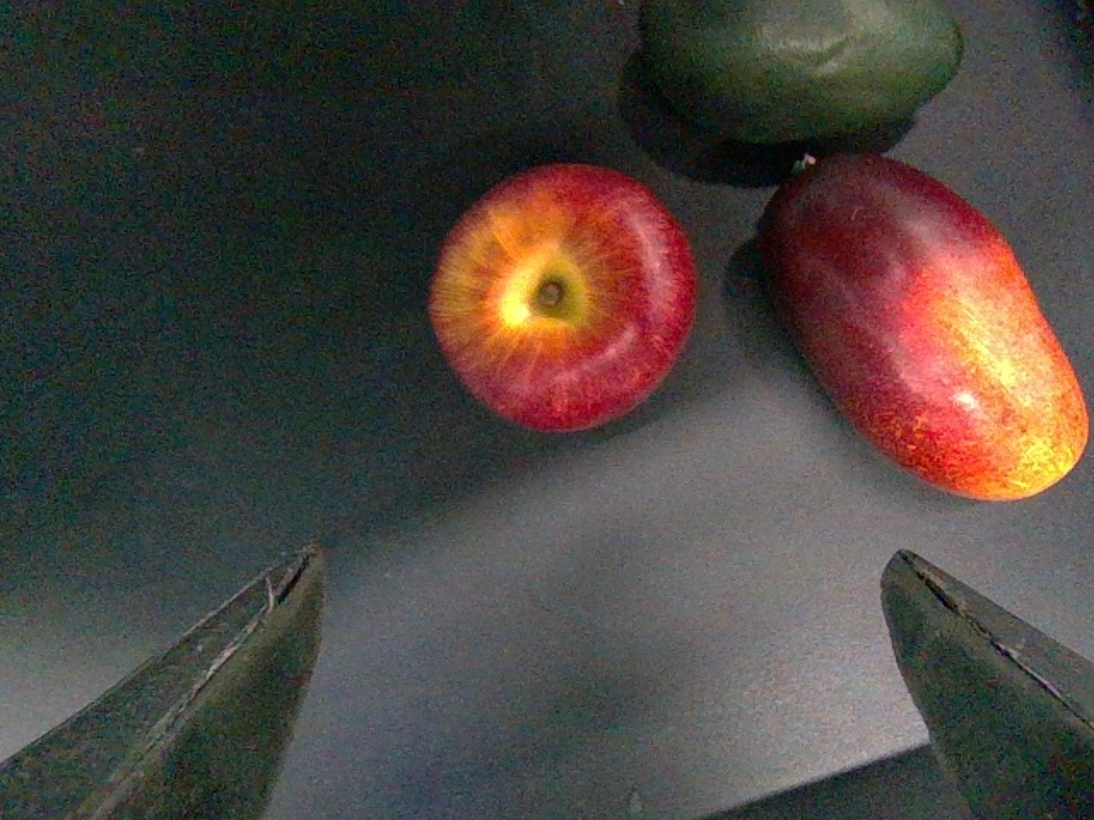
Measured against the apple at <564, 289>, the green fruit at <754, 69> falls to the right in the image.
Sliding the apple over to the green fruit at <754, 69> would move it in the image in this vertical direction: up.
